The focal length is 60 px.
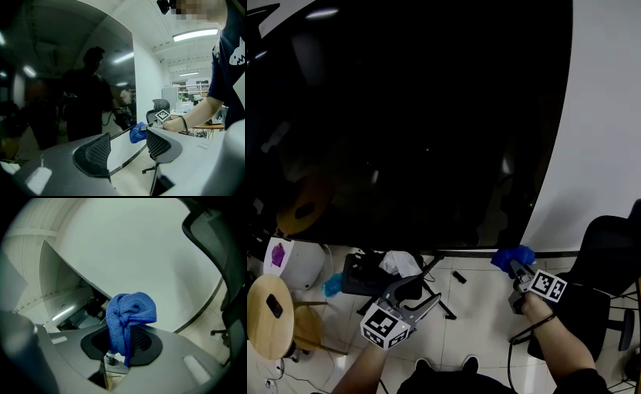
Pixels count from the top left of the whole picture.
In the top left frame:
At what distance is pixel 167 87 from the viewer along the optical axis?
6.059 feet

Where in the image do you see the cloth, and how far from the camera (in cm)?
(137, 134), 31.3 cm

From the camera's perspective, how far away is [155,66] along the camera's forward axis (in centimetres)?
177.5

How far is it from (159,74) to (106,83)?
2.356 m

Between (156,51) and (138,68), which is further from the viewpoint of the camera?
(156,51)

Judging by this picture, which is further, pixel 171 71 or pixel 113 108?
pixel 171 71

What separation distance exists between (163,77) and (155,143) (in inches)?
117.13

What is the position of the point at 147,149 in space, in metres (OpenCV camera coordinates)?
(0.536, 1.172, 1.118)

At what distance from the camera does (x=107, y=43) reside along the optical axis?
0.771 feet

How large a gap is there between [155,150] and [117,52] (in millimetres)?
376

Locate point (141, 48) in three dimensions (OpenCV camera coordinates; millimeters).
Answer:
(448, -1233, 1274)

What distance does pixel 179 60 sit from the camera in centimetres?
204.1

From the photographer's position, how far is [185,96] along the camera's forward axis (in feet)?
9.528

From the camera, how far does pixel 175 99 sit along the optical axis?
1620 millimetres

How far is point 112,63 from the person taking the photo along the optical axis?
258mm

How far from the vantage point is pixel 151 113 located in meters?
0.706

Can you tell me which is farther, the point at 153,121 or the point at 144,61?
the point at 144,61

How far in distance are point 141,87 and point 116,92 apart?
0.977 metres
